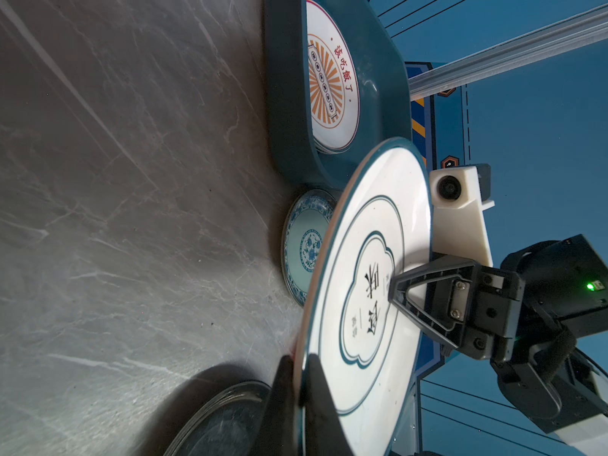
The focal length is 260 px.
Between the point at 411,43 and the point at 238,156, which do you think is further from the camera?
the point at 411,43

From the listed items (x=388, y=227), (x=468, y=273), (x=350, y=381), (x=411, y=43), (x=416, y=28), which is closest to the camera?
(x=350, y=381)

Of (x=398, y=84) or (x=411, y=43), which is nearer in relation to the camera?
(x=398, y=84)

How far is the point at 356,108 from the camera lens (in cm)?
39.1

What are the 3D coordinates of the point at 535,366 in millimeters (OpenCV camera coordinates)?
(212, 118, 240)

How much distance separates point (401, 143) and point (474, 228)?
0.127m

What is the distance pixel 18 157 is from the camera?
138 millimetres

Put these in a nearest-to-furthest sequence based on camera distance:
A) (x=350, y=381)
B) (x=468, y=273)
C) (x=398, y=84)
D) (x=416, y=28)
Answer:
1. (x=350, y=381)
2. (x=468, y=273)
3. (x=398, y=84)
4. (x=416, y=28)

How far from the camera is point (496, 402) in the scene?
618mm

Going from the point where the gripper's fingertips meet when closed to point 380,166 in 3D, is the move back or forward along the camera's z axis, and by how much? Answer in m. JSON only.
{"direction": "forward", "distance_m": 0.033}

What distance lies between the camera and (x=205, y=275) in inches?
8.93

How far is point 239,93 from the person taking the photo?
0.856ft

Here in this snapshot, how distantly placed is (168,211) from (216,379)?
14.8cm

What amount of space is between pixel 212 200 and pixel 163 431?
17.6 cm

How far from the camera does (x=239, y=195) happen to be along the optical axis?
0.847ft

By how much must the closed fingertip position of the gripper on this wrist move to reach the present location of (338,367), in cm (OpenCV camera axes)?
(2.0, 1.5, 3.4)

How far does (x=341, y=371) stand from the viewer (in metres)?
0.132

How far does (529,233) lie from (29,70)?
812 millimetres

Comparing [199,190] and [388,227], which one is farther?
[199,190]

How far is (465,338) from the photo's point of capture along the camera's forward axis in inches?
7.86

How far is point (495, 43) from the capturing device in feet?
1.932

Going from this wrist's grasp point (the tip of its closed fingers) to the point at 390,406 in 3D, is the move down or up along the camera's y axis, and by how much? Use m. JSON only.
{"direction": "down", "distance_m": 0.071}

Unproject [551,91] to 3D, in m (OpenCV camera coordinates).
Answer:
(0.545, -0.283, 0.568)

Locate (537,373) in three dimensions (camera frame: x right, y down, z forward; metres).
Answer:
(0.211, 0.123, 0.237)

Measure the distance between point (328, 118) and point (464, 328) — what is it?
27.1cm

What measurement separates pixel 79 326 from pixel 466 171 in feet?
0.966

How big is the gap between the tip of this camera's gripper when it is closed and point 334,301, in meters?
0.033
